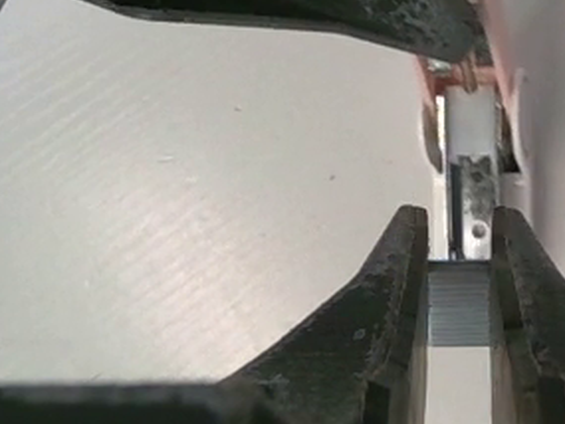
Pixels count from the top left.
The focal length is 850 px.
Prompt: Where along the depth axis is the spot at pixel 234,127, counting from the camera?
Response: 0.267 m

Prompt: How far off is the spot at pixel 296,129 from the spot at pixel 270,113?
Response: 0.010 m

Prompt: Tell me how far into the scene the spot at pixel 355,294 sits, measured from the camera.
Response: 0.104 m

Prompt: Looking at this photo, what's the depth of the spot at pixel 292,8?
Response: 0.175 m

